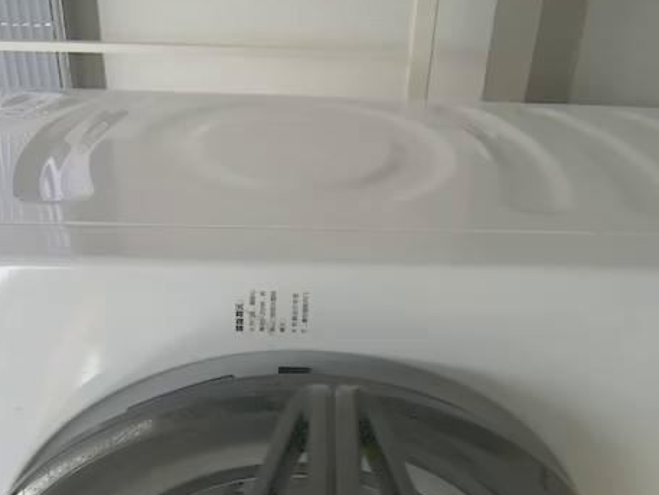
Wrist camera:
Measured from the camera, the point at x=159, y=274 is 40.5 cm away.
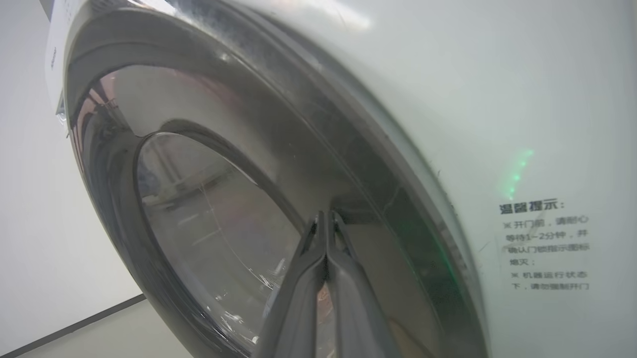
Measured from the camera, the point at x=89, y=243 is 124.3 cm away.
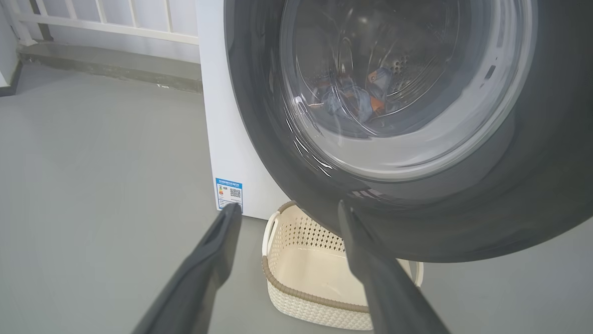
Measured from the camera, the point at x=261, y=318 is 47.4 cm away.
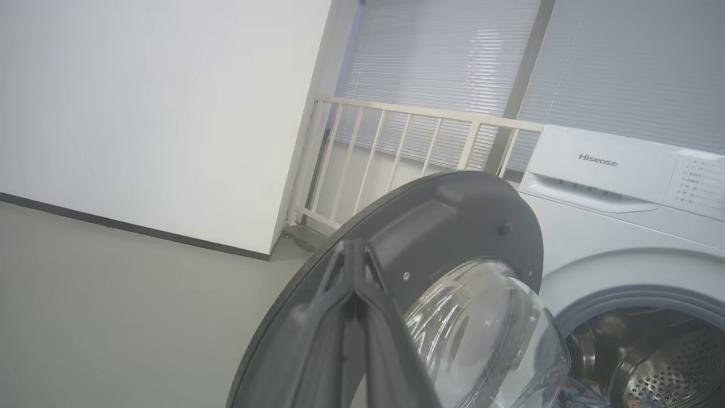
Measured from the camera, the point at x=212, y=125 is 131.3 cm away.
